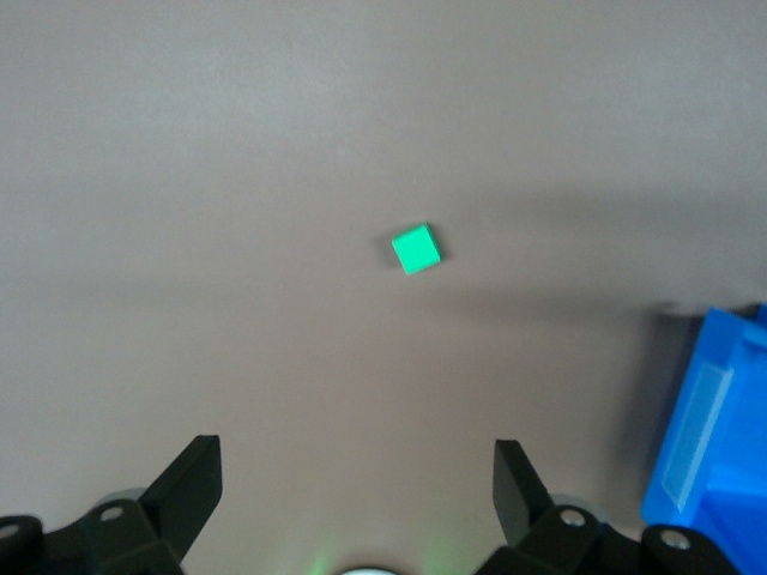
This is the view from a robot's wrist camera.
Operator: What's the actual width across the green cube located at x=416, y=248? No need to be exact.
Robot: 4 cm
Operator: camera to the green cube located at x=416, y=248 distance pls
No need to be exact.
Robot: 45 cm
